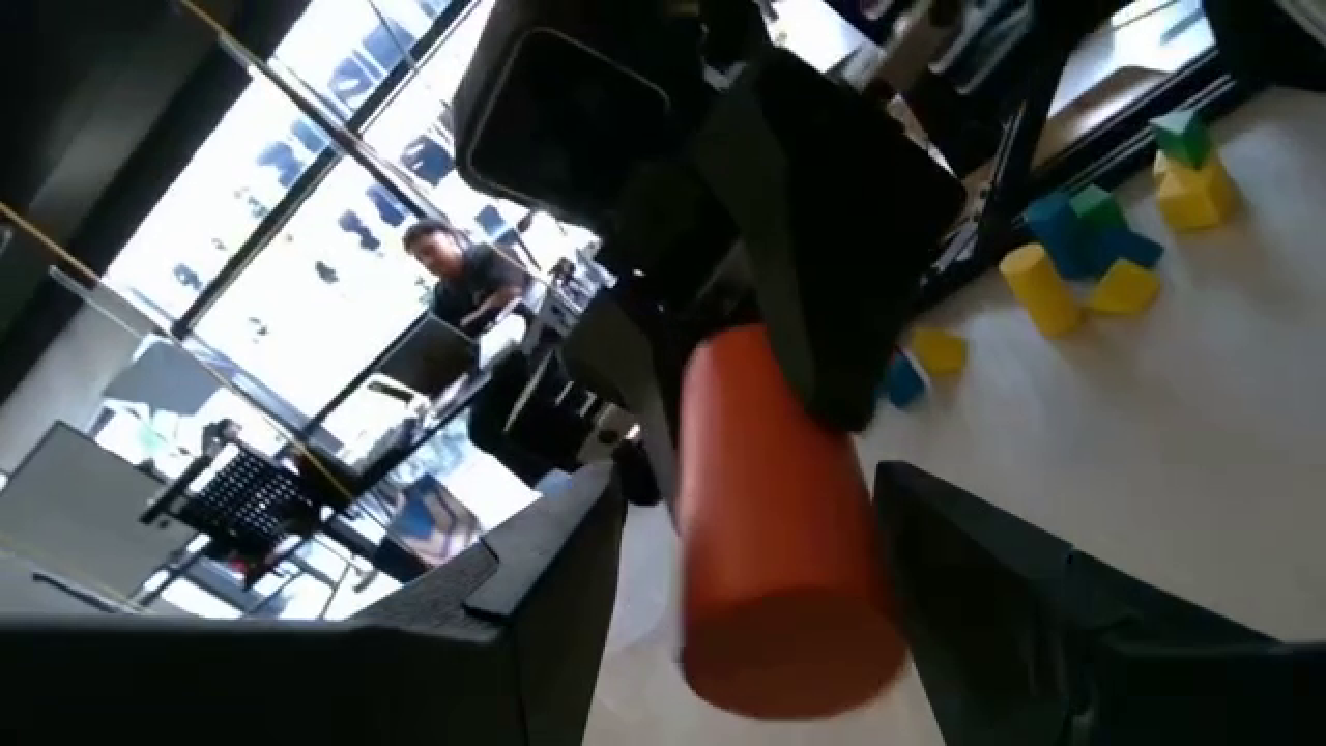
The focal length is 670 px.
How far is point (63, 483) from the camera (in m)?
3.39
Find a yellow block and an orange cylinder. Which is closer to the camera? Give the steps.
Yellow block: at (1043, 293), depth ≈ 44.4 cm
Orange cylinder: at (794, 649), depth ≈ 7.9 cm
Compare the depths: 7.9 < 44.4
Answer: orange cylinder
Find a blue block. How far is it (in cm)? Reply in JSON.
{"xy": [1121, 245], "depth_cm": 45.1}
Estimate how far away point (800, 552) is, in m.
0.08
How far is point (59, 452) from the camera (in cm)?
334.1
